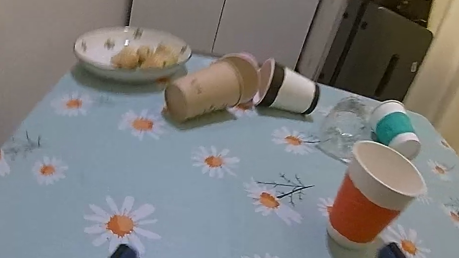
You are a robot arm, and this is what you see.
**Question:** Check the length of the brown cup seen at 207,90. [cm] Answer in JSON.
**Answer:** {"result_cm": 10.5}

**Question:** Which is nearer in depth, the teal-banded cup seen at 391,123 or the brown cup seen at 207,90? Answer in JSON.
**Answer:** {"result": "brown cup"}

